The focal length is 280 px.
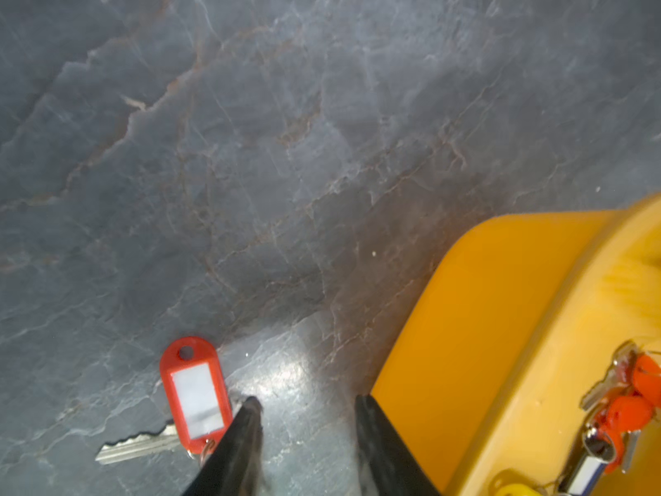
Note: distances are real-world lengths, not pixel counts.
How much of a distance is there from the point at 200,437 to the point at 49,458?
0.056 m

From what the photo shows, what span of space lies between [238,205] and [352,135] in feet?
0.177

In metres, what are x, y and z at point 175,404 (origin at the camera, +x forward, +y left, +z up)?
(0.107, 0.063, -0.059)

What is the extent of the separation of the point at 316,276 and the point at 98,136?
0.093 meters

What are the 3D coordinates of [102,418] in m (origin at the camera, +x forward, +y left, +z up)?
(0.102, 0.091, -0.063)

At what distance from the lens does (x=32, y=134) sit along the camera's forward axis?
0.270 ft

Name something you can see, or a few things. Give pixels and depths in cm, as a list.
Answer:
- red-tagged key (196, 397): 10.9 cm

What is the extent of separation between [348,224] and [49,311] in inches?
4.61

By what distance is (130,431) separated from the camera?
0.348ft

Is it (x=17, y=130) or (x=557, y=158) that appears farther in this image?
(x=557, y=158)

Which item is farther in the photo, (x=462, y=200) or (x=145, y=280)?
(x=462, y=200)

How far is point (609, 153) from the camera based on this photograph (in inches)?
6.48

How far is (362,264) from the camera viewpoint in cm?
12.8

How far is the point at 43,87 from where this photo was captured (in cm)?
8.1

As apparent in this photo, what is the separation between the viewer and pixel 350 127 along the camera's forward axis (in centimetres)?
11.6

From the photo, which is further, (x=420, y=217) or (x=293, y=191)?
(x=420, y=217)

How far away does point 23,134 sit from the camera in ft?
0.267

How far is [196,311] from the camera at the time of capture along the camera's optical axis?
0.352ft
